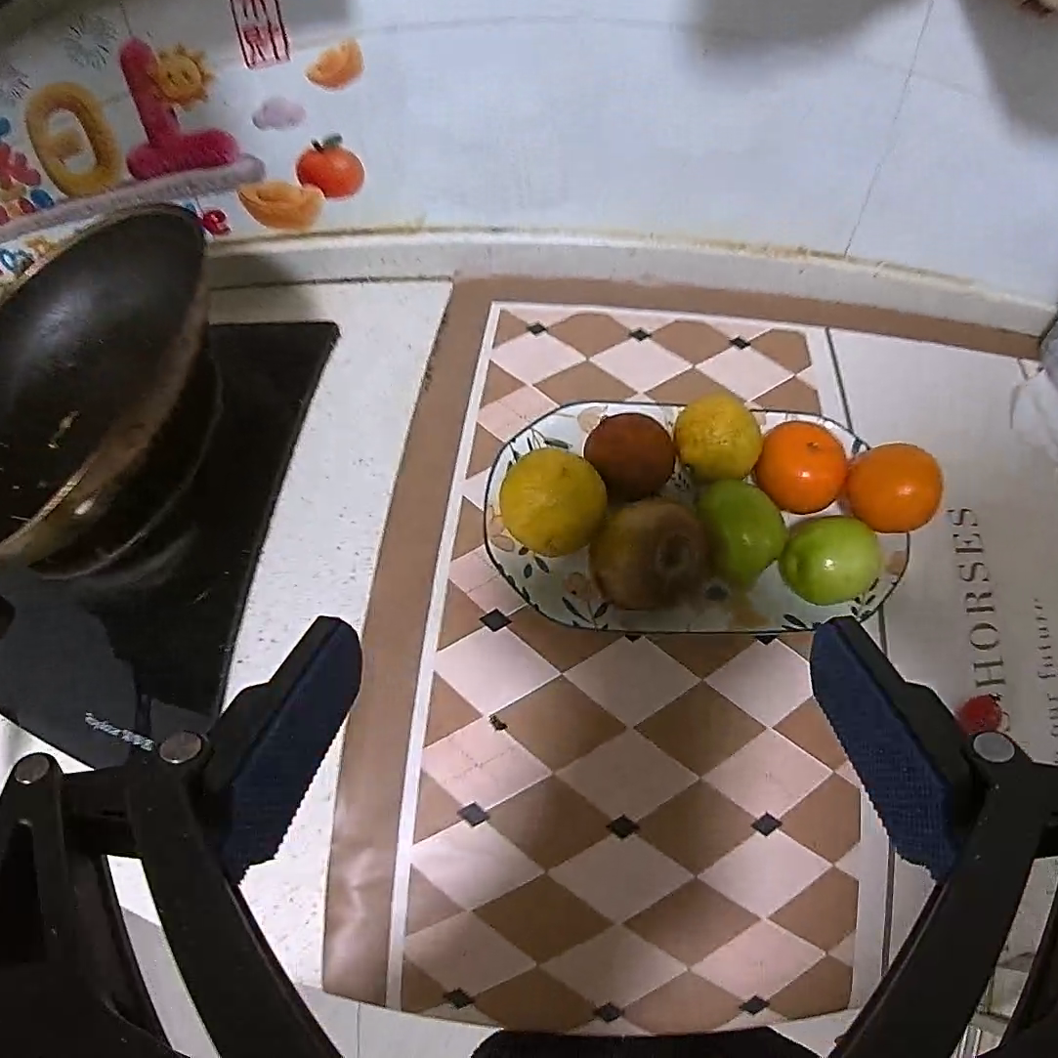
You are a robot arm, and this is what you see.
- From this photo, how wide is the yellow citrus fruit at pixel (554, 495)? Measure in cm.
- 6.1 centimeters
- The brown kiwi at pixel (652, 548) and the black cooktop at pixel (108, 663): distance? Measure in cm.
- 39.3 centimeters
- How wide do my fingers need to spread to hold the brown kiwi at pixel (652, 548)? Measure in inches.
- 2.5 inches
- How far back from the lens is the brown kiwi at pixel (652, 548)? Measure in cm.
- 31.0 centimeters
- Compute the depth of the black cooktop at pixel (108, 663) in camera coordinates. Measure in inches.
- 12.3 inches
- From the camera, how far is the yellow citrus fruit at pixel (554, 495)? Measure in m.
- 0.327 meters
